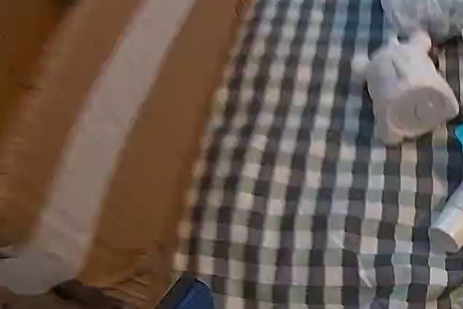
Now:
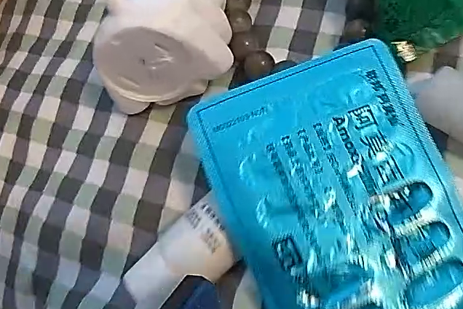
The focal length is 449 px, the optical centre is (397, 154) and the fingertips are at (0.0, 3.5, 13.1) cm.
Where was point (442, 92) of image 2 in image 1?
out of view
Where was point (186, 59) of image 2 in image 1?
[441, 105]
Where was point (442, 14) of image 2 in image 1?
out of view
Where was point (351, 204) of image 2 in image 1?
out of view
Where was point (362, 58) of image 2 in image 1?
out of view
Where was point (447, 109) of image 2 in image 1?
out of view
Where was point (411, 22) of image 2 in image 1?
out of view
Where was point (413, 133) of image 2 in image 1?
out of view
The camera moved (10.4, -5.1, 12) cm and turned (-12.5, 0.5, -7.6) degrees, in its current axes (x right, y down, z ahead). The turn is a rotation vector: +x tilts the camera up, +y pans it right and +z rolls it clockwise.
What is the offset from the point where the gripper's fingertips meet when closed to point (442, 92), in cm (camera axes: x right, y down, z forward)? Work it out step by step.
Same point in image 1: out of view, so can't triangulate
Depth by eye ~ 15.7 cm
Right of the camera = (x - centre x) * depth / focal length = (442 - 397) * 15.7 / 449 = 1.6 cm
Down from the camera = (y - centre y) * depth / focal length = (92 - 154) * 15.7 / 449 = -2.2 cm
From the fingertips = (right, down, depth) - fingertips = (1.6, -2.2, 15.7) - (0.0, 3.5, 13.1) = (1.6, -5.7, 2.6) cm
Would closing now pinch that exact spot? no
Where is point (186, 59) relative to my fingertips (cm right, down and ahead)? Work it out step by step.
Same point in image 1: (441, 105)
Lens distortion: too large to triangulate
Depth by eye ~ 13.6 cm
Right of the camera ~ -7.1 cm
Down from the camera ~ -3.2 cm
From the fingertips = (right, down, depth) - fingertips = (-7.1, -3.2, 13.6) - (0.0, 3.5, 13.1) = (-7.1, -6.7, 0.5) cm
Would closing now pinch that exact spot? no
